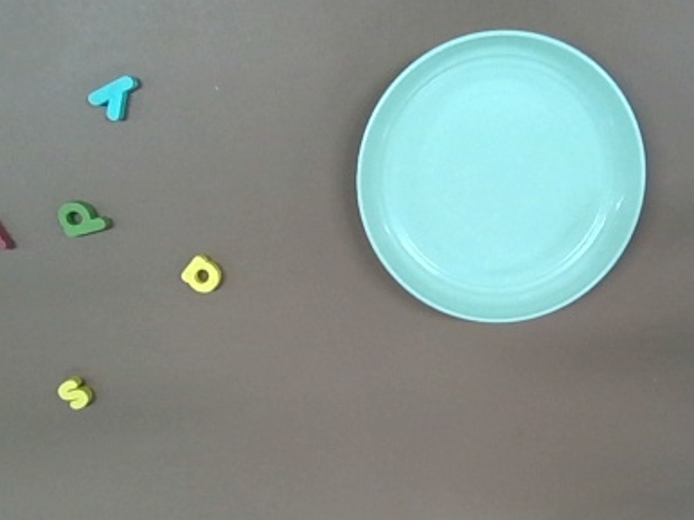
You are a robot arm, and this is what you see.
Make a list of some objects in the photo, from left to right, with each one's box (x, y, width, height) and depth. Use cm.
1. yellow letter: [58, 376, 35, 34]; 55.5 cm
2. yellow letter: [180, 256, 43, 37]; 52.9 cm
3. turquoise plate: [358, 31, 287, 291]; 49.5 cm

